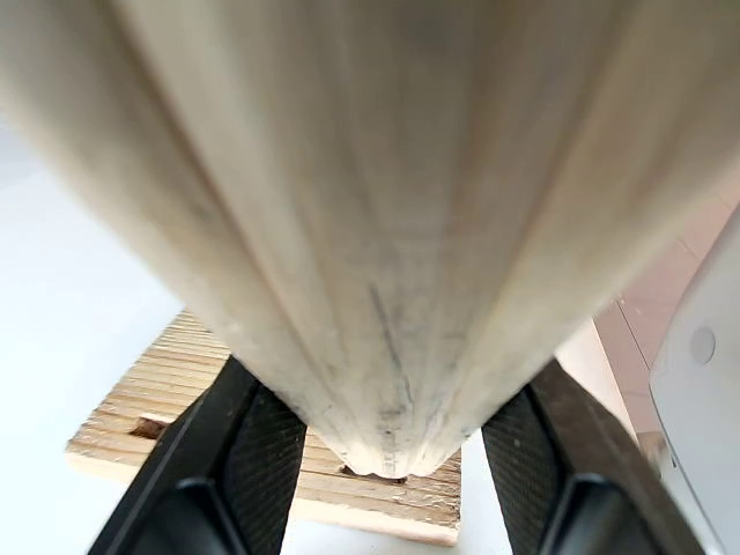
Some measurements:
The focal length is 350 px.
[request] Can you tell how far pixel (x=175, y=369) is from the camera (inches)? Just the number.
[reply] 7
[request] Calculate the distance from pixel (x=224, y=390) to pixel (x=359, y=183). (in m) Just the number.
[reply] 0.05
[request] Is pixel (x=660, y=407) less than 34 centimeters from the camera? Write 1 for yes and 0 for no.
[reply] 1
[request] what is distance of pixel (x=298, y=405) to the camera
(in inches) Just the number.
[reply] 3
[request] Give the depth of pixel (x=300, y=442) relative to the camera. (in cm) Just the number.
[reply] 8
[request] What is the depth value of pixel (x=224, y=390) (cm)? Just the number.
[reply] 6
